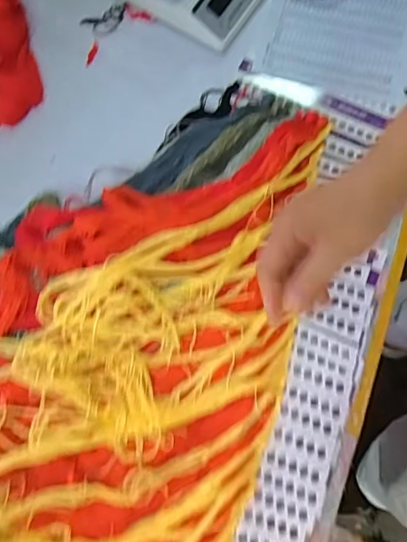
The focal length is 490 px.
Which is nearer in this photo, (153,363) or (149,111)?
(153,363)

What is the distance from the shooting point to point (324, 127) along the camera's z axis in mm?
662

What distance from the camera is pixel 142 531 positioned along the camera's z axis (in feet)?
1.853

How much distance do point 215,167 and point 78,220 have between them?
196 millimetres

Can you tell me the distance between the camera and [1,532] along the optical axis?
0.546m

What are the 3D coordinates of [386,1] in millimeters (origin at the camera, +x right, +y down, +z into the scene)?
(284, -417, 706)

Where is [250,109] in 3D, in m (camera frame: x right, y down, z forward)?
(0.067, -0.233, 0.675)

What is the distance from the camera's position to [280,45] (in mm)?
719

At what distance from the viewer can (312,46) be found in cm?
71.9

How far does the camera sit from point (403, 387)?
1.275m

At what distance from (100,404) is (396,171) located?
40.0 cm

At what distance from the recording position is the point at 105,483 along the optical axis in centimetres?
56.6

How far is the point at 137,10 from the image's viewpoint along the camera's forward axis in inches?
28.97

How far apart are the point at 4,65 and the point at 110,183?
0.240 meters

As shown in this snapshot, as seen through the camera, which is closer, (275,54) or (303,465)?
(303,465)

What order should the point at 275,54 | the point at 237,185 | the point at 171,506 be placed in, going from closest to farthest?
the point at 171,506 → the point at 237,185 → the point at 275,54

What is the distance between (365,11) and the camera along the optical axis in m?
0.712

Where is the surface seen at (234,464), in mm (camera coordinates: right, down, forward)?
(36, 216, 588)

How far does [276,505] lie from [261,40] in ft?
2.081

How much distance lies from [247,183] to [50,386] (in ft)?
1.116

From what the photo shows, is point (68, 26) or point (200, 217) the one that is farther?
point (68, 26)

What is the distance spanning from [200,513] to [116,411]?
0.143 m

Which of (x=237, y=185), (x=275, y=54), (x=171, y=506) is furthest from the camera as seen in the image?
(x=275, y=54)
